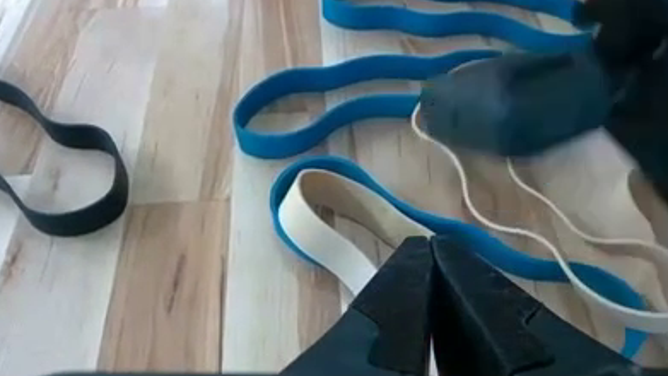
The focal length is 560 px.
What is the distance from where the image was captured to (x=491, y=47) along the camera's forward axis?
0.30 metres

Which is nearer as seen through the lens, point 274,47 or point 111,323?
point 111,323

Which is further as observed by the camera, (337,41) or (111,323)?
(337,41)

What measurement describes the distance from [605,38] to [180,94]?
200mm

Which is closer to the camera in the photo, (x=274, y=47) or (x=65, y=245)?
(x=65, y=245)

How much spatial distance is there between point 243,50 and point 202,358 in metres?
0.17

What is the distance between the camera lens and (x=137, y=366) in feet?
0.67

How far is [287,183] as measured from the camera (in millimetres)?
239

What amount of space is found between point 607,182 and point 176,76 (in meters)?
0.22

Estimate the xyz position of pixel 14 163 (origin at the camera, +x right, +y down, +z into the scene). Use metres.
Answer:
(-0.142, -0.011, 0.258)

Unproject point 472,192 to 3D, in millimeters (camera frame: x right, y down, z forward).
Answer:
(63, 2, 246)

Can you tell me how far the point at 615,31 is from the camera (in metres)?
0.17

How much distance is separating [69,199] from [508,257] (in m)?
0.19

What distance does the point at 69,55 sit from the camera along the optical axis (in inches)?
11.85

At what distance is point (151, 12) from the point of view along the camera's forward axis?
0.32m

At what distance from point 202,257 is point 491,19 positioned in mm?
203

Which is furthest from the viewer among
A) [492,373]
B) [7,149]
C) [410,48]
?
[410,48]

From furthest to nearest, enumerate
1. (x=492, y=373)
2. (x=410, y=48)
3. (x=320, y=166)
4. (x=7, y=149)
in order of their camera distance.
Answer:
(x=410, y=48) > (x=7, y=149) > (x=320, y=166) > (x=492, y=373)

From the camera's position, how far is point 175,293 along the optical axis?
221mm

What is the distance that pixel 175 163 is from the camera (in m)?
0.26

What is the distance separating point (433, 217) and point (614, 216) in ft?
0.28

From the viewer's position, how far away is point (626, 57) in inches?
6.52

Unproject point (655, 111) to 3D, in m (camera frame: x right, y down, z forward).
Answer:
(0.103, -0.024, 0.168)
